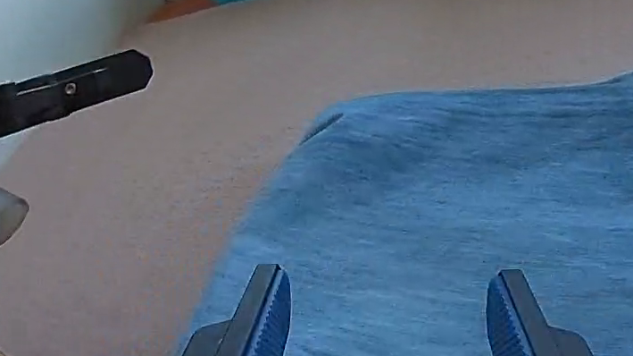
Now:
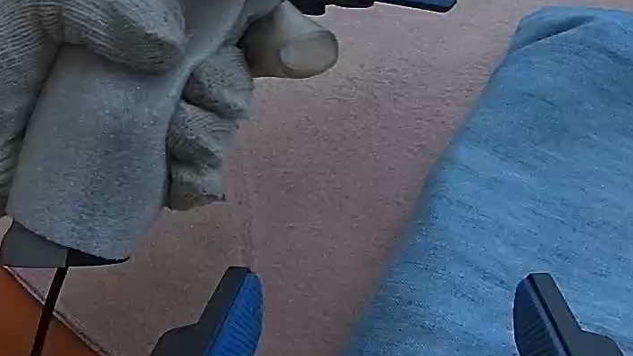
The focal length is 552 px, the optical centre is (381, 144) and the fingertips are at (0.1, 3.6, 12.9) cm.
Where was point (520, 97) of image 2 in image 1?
[278, 193]
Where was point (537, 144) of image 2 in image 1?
[288, 225]
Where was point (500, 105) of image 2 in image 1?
[265, 202]
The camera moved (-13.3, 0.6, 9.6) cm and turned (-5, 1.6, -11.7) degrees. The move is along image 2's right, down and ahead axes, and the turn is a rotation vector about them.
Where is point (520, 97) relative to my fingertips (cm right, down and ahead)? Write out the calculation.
In image 1: (278, 193)
Lens distortion: small
Corrected for the turn = (278, 193) rotated by (5, -1.6, 11.7) degrees = (259, 122)
Shift in x = 259 − 520 = -261 px
Pixels from centre = 259 − 381 = -122 px
Depth = (focal length × move right − pixels from centre × move ahead) / shift = (552 × (-13.3) − (-122) × 9.6) / (-261) = (-7341.6 − (-1171.2)) / (-261) = -6170.4 / (-261) = 23.6 cm
Right of the camera ≈ 6.1 cm
Down from the camera ≈ -2.1 cm
Offset = (right, down, depth) − fingertips = (6.1, -2.1, 23.6) − (0.1, 3.6, 12.9) = (6.0, -5.7, 10.7) cm
Between the fingers? no
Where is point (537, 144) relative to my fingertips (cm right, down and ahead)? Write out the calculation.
In image 1: (288, 225)
Lens distortion: small
Corrected for the turn = (288, 225) rotated by (5, -1.6, 11.7) degrees = (263, 155)
Shift in x = 263 − 537 = -274 px
Pixels from centre = 263 − 381 = -118 px
Depth = (focal length × move right − pixels from centre × move ahead) / shift = (552 × (-13.3) − (-118) × 9.6) / (-274) = (-7341.6 − (-1132.8)) / (-274) = -6208.8 / (-274) = 22.7 cm
Right of the camera ≈ 6.6 cm
Down from the camera ≈ 0.0 cm
Offset = (right, down, depth) − fingertips = (6.6, 0.0, 22.7) − (0.1, 3.6, 12.9) = (6.5, -3.6, 9.8) cm
Between the fingers? no
